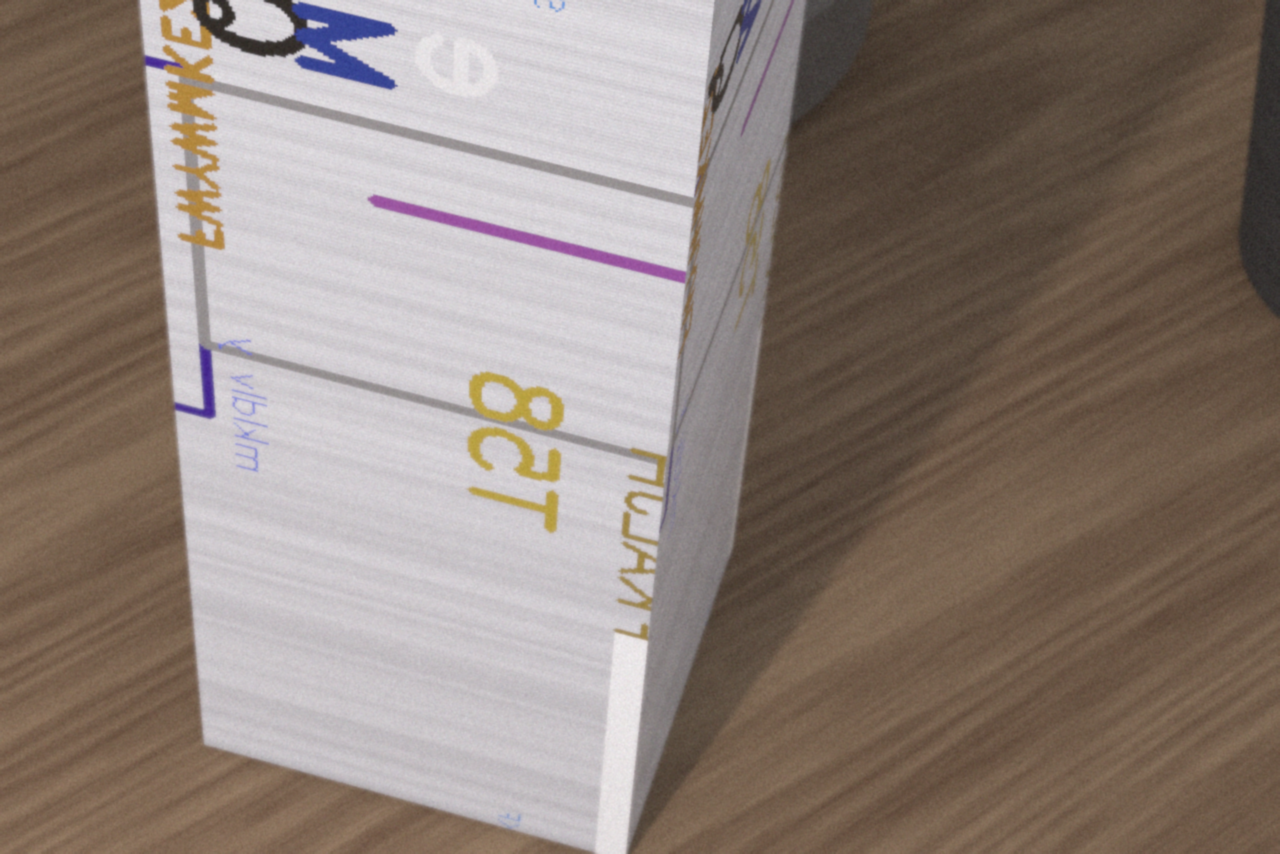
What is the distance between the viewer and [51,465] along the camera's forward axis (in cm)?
54.3

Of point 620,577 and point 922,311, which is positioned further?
point 922,311

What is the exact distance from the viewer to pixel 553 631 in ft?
1.485

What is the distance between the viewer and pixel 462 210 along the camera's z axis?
15.39 inches

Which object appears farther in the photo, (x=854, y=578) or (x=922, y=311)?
(x=922, y=311)

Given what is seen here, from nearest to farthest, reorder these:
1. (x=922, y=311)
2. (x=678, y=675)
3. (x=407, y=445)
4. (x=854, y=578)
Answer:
(x=407, y=445)
(x=678, y=675)
(x=854, y=578)
(x=922, y=311)

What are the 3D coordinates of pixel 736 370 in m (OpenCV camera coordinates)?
(0.015, -0.009, 0.474)

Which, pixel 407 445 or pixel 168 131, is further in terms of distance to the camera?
pixel 407 445

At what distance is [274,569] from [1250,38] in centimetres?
28.1

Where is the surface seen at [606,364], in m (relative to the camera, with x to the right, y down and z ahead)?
(-0.005, -0.009, 0.405)

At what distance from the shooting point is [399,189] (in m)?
0.391

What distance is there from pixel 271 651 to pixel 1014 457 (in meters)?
0.156

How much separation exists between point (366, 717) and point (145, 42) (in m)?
0.140

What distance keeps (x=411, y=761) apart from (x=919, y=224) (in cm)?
17.2

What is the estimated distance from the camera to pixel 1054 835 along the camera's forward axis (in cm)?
50.3

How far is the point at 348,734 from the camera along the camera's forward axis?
489mm

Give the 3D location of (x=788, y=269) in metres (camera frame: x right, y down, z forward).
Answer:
(0.029, -0.031, 0.587)

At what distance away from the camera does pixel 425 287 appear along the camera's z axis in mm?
404

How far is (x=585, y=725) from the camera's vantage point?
468 mm

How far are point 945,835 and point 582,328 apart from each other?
0.468 ft

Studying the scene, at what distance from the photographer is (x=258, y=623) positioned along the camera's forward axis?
473mm

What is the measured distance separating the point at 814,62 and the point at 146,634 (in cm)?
18.3

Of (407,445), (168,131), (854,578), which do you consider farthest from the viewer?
(854,578)
